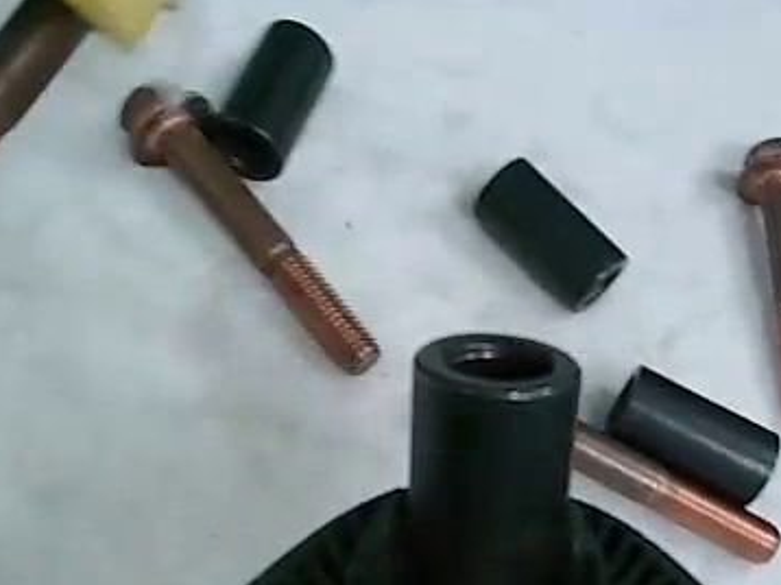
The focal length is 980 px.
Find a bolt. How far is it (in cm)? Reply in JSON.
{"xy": [160, 125], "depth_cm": 20.6}
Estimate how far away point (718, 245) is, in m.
0.25
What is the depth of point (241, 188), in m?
0.21
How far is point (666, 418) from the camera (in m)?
0.20
